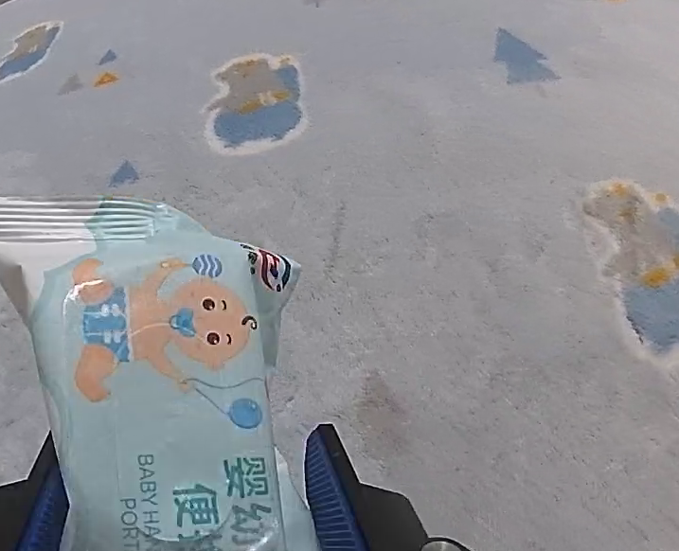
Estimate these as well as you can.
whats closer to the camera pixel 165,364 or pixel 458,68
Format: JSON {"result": "pixel 165,364"}
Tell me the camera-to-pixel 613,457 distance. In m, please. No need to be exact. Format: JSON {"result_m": 0.17}
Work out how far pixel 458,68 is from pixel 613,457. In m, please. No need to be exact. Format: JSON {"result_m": 0.21}
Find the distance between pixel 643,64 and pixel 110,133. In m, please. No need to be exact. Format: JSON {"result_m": 0.31}
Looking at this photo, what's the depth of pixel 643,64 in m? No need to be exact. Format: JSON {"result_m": 0.29}
